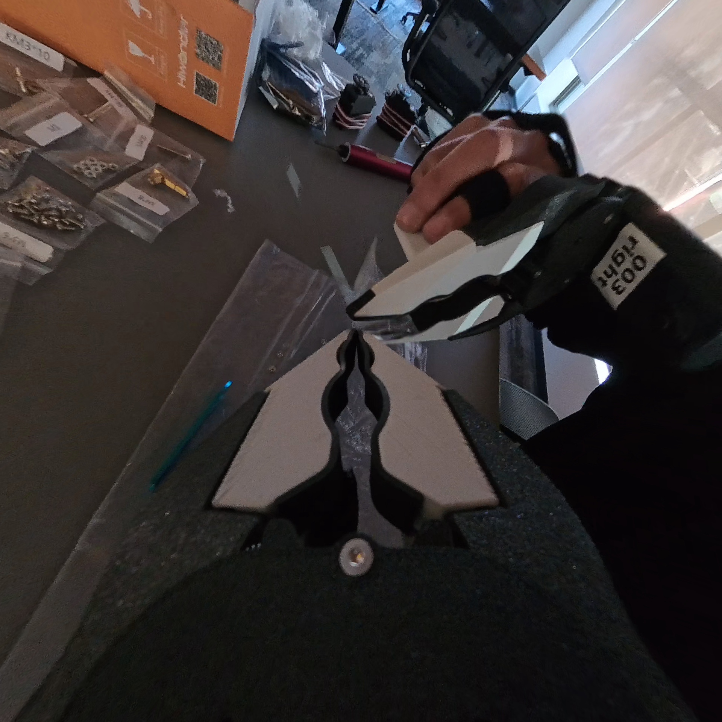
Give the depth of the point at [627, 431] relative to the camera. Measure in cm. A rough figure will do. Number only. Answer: 27
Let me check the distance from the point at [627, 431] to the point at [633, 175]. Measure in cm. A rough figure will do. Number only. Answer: 292
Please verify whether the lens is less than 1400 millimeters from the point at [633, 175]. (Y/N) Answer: N.
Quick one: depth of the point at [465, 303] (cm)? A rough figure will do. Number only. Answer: 18
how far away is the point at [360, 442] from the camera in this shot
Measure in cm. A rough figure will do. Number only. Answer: 22
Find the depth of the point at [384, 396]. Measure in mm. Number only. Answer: 95
